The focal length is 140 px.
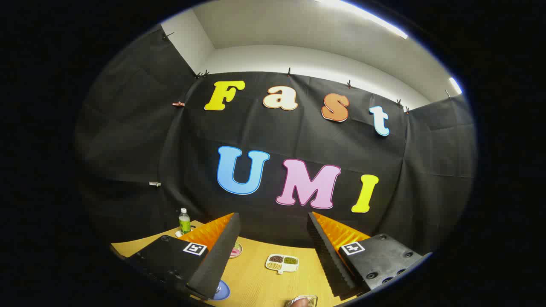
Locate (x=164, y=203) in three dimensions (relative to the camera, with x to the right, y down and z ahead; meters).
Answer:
(-0.937, 0.426, 0.826)

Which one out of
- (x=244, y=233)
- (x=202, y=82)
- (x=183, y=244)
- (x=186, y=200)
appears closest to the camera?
(x=183, y=244)

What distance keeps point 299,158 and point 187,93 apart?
116.9 centimetres

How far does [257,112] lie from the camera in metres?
0.902

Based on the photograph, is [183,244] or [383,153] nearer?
[183,244]

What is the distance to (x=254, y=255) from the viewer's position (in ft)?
1.855

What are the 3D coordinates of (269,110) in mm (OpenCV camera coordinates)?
(-47, -383, 902)

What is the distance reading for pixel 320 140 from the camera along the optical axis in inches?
33.64

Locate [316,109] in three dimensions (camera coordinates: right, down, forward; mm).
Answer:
(274, -393, 890)

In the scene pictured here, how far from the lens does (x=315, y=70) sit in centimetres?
94.5

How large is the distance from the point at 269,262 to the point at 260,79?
1.397 m

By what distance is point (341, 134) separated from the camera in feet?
2.805

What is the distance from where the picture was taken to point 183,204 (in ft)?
2.832

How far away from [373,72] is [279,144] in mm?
1378

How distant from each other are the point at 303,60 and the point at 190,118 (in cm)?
113.9

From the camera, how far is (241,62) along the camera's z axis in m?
0.985

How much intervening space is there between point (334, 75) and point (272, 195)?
1.208 meters

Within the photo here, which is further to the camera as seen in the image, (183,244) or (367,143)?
(367,143)

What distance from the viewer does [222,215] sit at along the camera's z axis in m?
0.828

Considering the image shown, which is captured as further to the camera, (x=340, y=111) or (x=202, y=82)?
(x=202, y=82)

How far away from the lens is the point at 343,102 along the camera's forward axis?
2.908 ft

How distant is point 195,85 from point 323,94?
113.4 centimetres

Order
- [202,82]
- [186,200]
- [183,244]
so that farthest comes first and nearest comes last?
[202,82], [186,200], [183,244]
